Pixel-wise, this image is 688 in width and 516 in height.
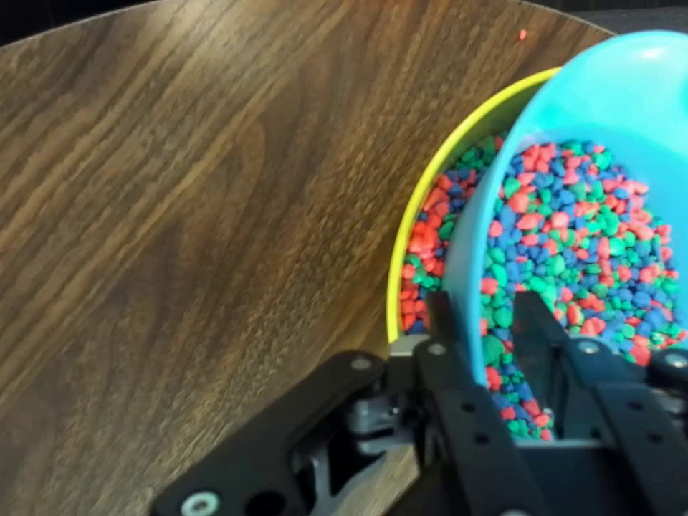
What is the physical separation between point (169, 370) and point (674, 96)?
0.738 ft

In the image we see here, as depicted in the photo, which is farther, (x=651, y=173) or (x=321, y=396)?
(x=651, y=173)

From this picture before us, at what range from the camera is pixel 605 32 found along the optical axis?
0.847 ft

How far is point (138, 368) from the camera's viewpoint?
0.722ft

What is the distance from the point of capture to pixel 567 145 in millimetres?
212

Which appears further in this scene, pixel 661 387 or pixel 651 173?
pixel 651 173

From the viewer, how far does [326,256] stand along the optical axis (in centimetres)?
23.4

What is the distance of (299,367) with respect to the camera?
0.236 meters

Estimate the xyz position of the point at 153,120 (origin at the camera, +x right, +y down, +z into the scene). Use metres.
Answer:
(-0.074, -0.054, 0.213)

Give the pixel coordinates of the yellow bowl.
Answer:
[396, 286]

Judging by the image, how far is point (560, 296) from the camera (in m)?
0.212

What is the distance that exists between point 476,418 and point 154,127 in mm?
175

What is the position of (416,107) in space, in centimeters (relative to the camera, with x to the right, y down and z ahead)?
(3.3, -6.9, 23.9)

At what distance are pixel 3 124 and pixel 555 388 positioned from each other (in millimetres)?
207

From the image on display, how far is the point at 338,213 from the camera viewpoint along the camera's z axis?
23.4 cm

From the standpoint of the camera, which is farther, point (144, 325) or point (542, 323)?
point (144, 325)

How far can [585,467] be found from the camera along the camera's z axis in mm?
87

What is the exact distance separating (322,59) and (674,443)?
196 millimetres
